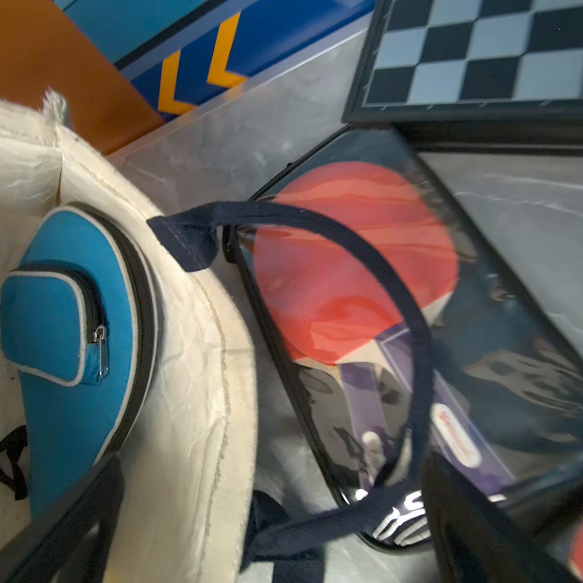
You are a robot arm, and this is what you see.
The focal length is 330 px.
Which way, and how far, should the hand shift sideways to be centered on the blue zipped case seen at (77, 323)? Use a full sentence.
The arm's lateral step to align the jaws with the blue zipped case seen at (77, 323) is 13.7 cm left.
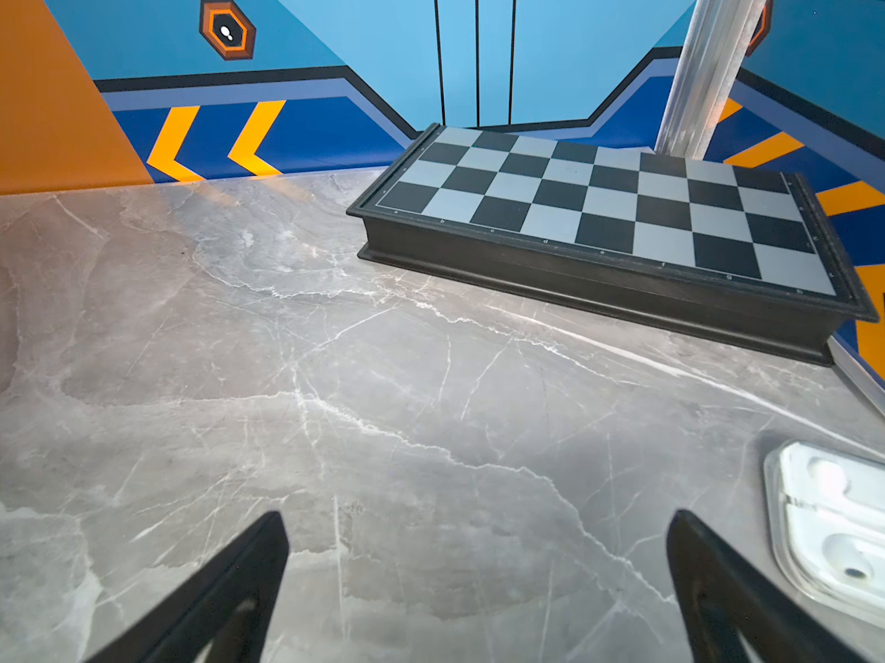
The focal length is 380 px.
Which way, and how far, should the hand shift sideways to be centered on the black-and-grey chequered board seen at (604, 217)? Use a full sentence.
The arm's lateral step to align the jaws with the black-and-grey chequered board seen at (604, 217) is 8.8 cm right.
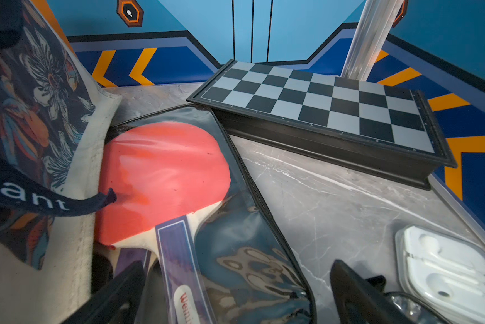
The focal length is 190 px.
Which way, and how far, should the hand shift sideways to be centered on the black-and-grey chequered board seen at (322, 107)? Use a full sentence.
The arm's lateral step to align the jaws with the black-and-grey chequered board seen at (322, 107) is 11.6 cm right.
